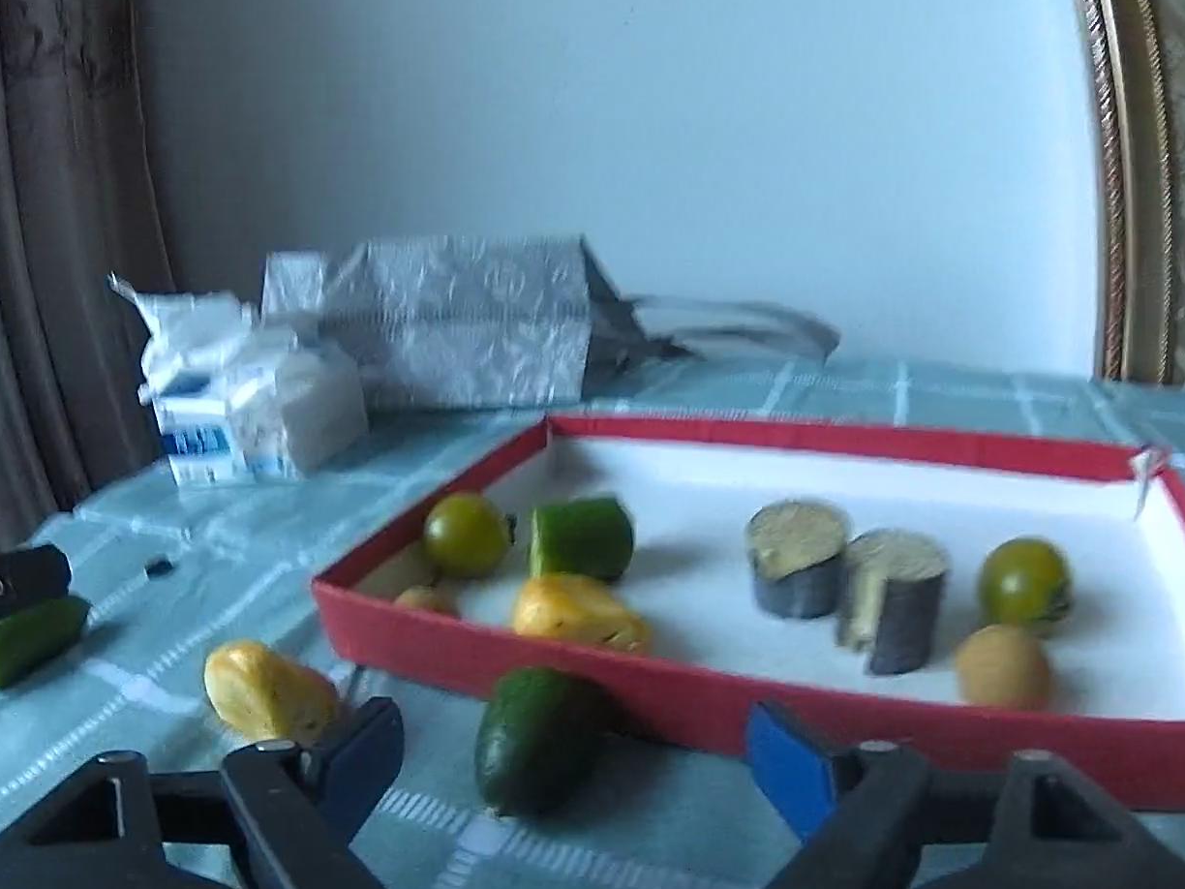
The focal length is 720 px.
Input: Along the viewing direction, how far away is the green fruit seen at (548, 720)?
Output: 185 millimeters.
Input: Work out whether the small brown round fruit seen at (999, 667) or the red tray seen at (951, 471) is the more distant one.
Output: The red tray.
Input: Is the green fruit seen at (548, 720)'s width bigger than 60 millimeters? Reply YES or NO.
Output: NO.
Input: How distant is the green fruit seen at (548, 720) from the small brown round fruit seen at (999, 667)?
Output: 126 millimeters.
